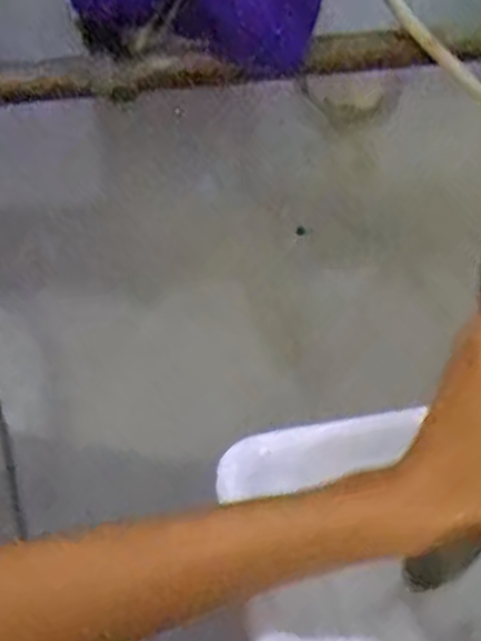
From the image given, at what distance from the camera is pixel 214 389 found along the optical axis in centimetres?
71.6

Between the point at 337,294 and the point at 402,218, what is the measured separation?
0.081m

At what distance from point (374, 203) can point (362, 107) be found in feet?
0.253

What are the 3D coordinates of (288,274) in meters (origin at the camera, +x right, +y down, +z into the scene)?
(0.038, -0.033, 0.671)

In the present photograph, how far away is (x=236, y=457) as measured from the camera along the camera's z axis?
454 millimetres

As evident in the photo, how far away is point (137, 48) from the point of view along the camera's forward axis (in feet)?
1.655

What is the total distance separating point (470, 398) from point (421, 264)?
1.100 feet

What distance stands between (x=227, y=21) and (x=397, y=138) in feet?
0.519

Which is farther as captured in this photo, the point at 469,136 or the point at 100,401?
the point at 100,401

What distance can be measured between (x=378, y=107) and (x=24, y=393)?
336mm

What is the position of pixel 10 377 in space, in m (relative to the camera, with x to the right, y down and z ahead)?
(-0.176, 0.045, 0.660)

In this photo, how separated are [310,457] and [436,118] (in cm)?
25.3

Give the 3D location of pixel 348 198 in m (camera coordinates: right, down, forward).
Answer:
(0.078, -0.085, 0.629)

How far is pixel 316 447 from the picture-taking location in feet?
1.540

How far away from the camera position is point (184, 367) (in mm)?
702

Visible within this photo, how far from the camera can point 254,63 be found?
51.0 cm

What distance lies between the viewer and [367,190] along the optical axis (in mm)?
626

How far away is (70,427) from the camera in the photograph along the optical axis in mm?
697

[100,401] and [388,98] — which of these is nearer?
[388,98]

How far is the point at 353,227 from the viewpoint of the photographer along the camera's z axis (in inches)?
25.44
